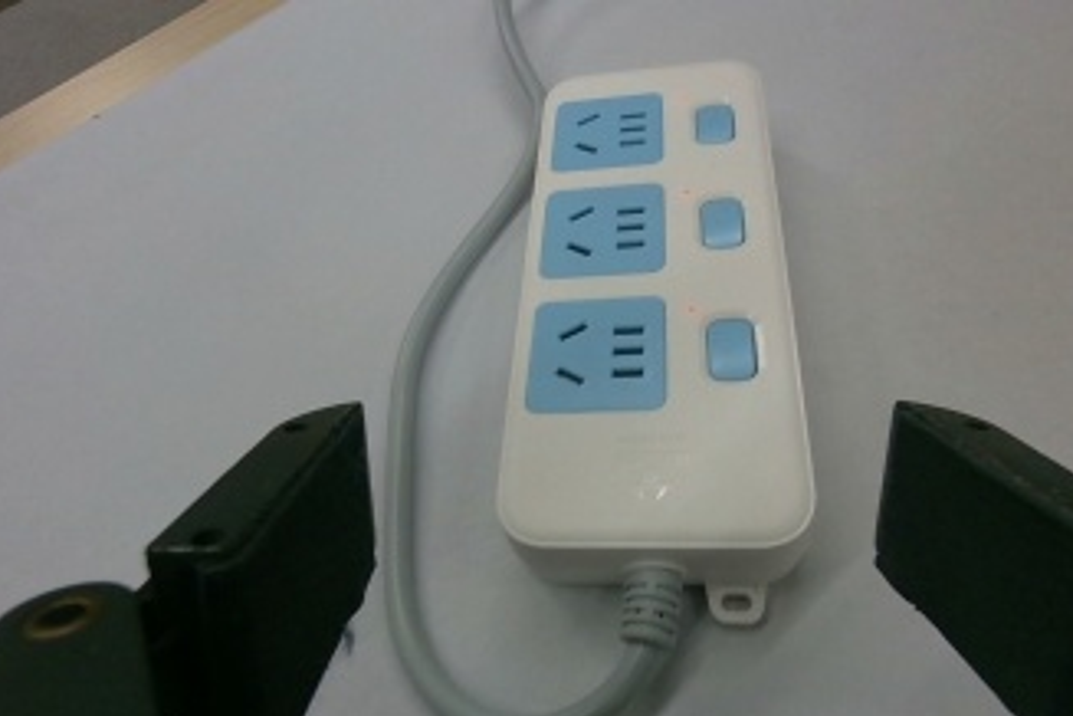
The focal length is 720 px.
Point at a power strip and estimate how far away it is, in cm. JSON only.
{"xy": [654, 468], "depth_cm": 16.3}
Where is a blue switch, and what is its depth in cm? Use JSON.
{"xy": [733, 359], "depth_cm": 17.4}
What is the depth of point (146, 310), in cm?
25.9
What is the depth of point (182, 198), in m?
0.292
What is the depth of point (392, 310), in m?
0.239
